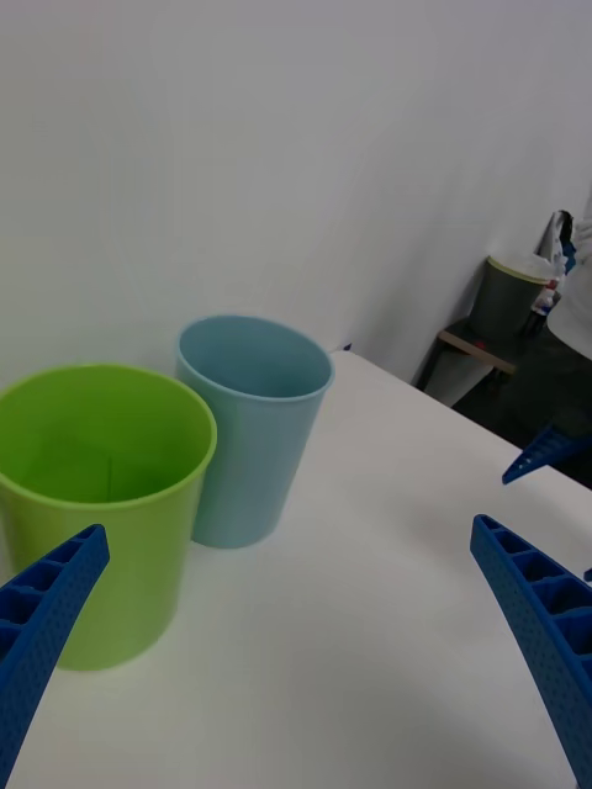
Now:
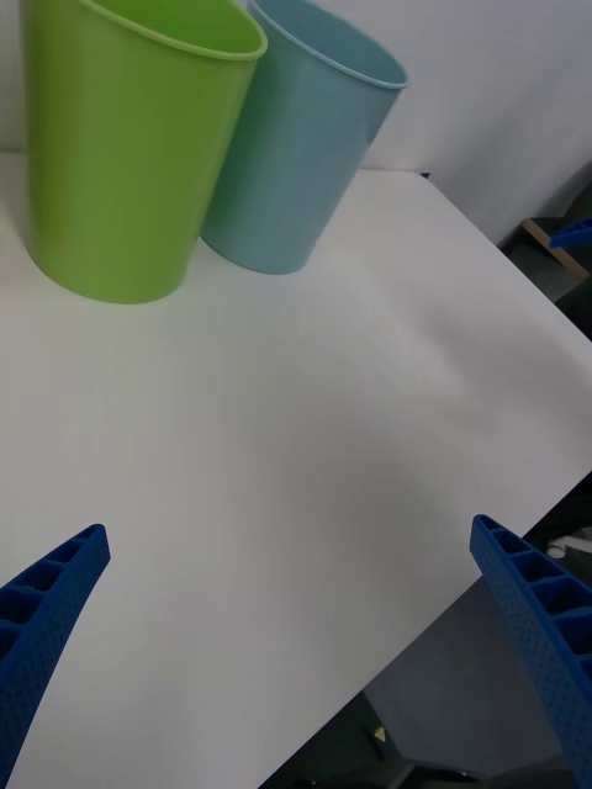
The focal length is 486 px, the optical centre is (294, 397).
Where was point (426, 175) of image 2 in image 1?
[348, 347]
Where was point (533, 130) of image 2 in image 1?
[423, 276]
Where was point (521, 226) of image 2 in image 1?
[437, 339]
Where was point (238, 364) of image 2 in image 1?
[255, 678]
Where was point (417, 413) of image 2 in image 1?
[433, 646]
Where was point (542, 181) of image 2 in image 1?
[443, 303]
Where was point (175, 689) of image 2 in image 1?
out of view
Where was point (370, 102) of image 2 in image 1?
[307, 409]
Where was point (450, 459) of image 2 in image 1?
[481, 689]
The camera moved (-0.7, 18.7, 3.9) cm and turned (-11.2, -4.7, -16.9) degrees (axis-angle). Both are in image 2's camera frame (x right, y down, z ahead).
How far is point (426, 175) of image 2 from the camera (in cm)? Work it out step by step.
In image 1: (348, 347)
Lens distortion: small
With the camera's turn undone = (348, 347) rotated by (11.2, 4.7, 16.9) degrees = (418, 273)
Parallax in y = 273 - 175 = 98 px
Pixels from centre = 273 - 397 = -124 px
Depth = (focal length * move down - pixels from centre * move ahead) / parallax = (486 * 18.7 - (-124) * 3.9) / 98 = (9088.2 - (-483.6)) / 98 = 9571.8 / 98 = 97.7 cm
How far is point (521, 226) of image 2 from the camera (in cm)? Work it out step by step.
In image 1: (437, 339)
Lens distortion: small
With the camera's turn undone = (437, 339) rotated by (11.2, 4.7, 16.9) degrees = (513, 291)
Parallax in y = 291 - 226 = 65 px
Pixels from centre = 291 - 397 = -106 px
Depth = (focal length * move down - pixels from centre * move ahead) / parallax = (486 * 18.7 - (-106) * 3.9) / 65 = (9088.2 - (-413.4)) / 65 = 9501.6 / 65 = 146.2 cm
